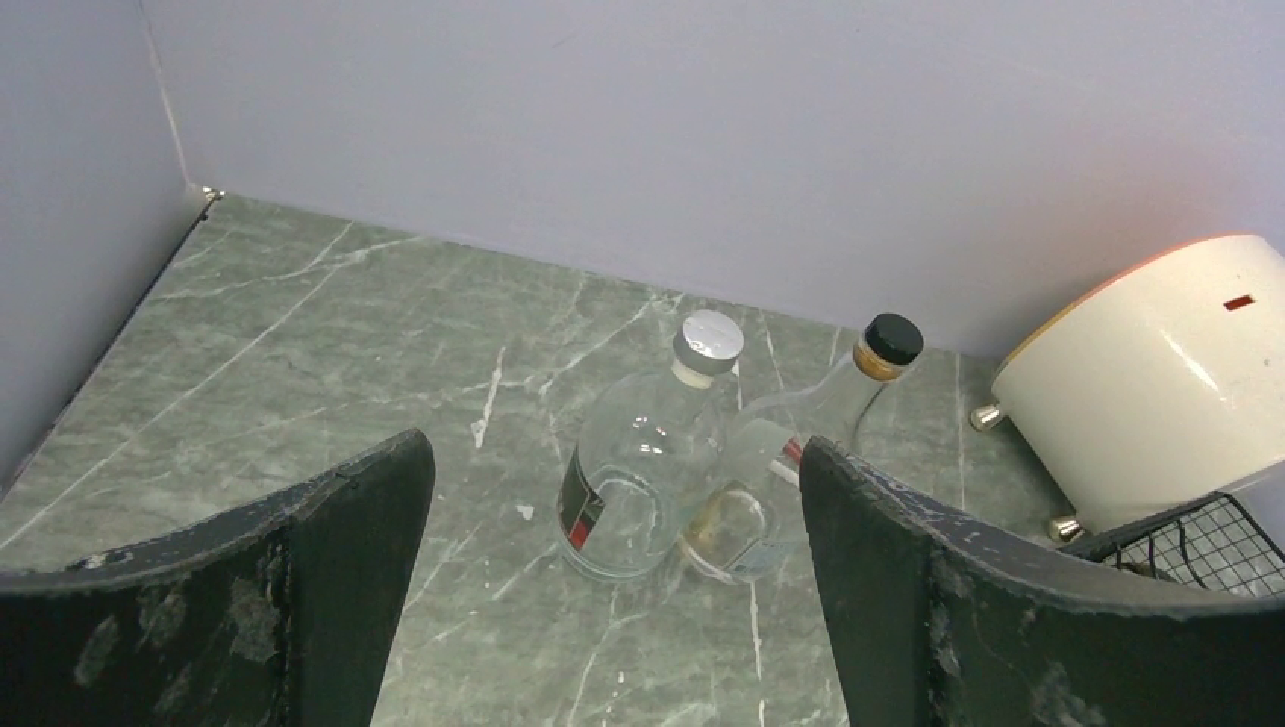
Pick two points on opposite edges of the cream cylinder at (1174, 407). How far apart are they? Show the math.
Physical span ≈ 16.9 cm
Edge pixels: (1116, 277), (1210, 489)
Apparent span = √((1210 - 1116)² + (489 - 277)²) = 232 px
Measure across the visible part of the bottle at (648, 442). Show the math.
Physical span ≈ 8.1 cm
Edge pixels: (587, 419), (713, 467)
Apparent span = √((713 - 587)² + (467 - 419)²) = 135 px
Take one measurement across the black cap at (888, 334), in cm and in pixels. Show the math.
Physical span ≈ 2.7 cm
Edge pixels: (873, 321), (915, 356)
Apparent span = √((915 - 873)² + (356 - 321)²) = 55 px
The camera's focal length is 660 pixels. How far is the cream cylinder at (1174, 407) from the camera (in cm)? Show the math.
Depth = focal length × physical span / apparent span = 660 × 16.9 / 232 = 48.1 cm
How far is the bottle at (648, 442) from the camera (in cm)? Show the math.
Depth = focal length × physical span / apparent span = 660 × 8.1 / 135 = 39.6 cm
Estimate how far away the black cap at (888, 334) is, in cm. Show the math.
Depth = focal length × physical span / apparent span = 660 × 2.7 / 55 = 32.4 cm
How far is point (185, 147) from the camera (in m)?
0.584
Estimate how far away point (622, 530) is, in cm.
41.6
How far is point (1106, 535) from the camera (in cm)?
49.4
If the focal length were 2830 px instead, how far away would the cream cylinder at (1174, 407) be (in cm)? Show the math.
Depth = focal length × physical span / apparent span = 2830 × 16.9 / 232 = 206.2 cm
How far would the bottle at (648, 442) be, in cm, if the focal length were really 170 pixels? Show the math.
Depth = focal length × physical span / apparent span = 170 × 8.1 / 135 = 10.2 cm
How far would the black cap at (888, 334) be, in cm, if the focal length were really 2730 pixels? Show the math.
Depth = focal length × physical span / apparent span = 2730 × 2.7 / 55 = 134.0 cm
